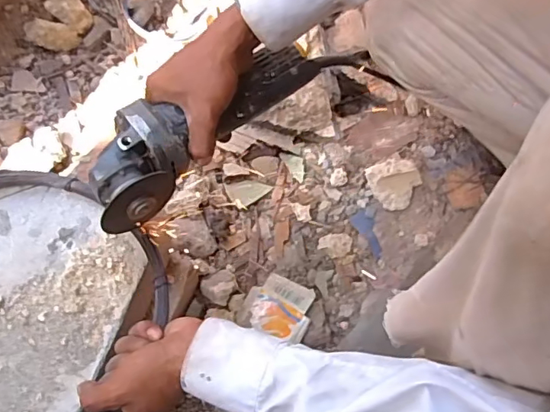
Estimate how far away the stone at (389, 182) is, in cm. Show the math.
Endpoints: (384, 159), (407, 208)
True span ≈ 7.3 cm
Span in pixels = √((407 - 384)² + (208 - 159)²) = 54 px
Focal length ≈ 510 px
Distance = focal length × true span / span in pixels = 510 × 7.3 / 54 = 68.9 cm
